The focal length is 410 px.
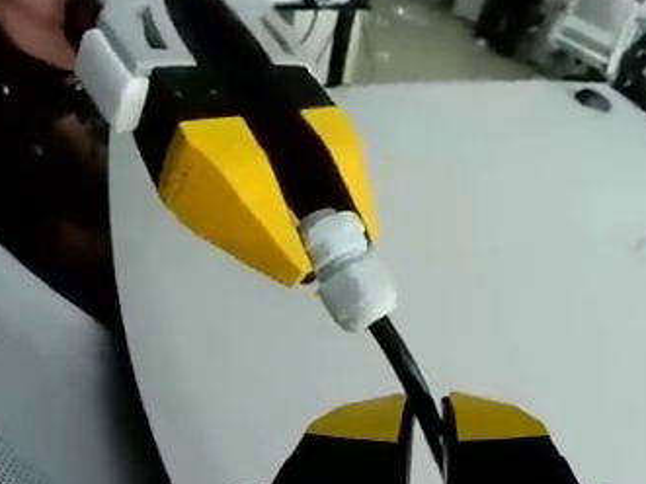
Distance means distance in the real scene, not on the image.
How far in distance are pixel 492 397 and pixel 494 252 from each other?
167 millimetres

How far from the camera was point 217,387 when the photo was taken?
0.934ft

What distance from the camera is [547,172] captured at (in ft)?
1.738

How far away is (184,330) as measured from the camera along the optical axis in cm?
31.2

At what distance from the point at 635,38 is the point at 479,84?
2.320 metres

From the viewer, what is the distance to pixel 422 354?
0.318 metres

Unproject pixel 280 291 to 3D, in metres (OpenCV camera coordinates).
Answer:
(-0.037, 0.042, 0.349)

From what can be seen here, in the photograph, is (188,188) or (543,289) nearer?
(188,188)

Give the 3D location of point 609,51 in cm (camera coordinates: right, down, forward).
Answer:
(182.0, -122.8, 199.3)

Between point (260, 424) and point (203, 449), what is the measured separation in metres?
0.045

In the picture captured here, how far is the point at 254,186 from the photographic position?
0.344 feet

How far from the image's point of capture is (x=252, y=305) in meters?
0.337

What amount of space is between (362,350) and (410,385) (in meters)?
0.215

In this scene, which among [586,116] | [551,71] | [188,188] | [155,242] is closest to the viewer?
[188,188]

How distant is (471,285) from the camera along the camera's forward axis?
372 millimetres

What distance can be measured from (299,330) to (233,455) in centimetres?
11.5

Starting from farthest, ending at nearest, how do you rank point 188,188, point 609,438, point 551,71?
1. point 551,71
2. point 609,438
3. point 188,188

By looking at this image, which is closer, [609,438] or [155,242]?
[609,438]

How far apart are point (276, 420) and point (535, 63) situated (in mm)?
3467

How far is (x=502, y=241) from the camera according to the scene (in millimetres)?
419

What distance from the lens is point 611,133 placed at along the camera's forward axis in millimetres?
675

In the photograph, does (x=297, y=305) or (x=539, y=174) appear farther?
(x=539, y=174)

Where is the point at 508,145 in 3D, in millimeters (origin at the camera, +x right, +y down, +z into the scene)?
(276, -144, 564)
